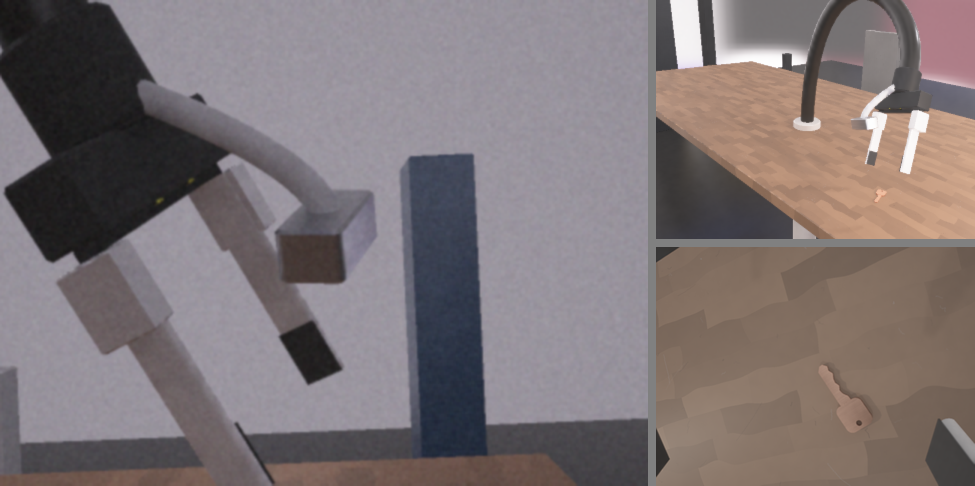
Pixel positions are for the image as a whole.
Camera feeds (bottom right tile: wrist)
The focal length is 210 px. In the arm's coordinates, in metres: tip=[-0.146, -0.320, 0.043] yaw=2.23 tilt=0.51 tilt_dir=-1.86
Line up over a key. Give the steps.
Key: pixel (847, 405)
Spot straight below the gripper: (836, 403)
Error right in the picture ≈ 0.009 m
Error up in the picture ≈ 0.000 m
Picture right, in the arm's axes = (cos(yaw), sin(yaw)) = (cos(2.23), sin(2.23)) = (-0.612, 0.790)
Picture up, in the arm's axes = (-sin(yaw), cos(yaw)) = (-0.790, -0.612)
Move = error right × picture right + error up × picture up = 0.009 × (-0.612, 0.790) + 0.000 × (-0.790, -0.612) = (-0.006, 0.007) m
Target = tip + move = (-0.146, -0.320) + (-0.006, 0.007) = (-0.152, -0.313) m
Distance to move = √((-0.006)² + 0.007²) = 0.009 m
Lined up before the move (within 0.02 m)? 0.009 < 0.02, so yes
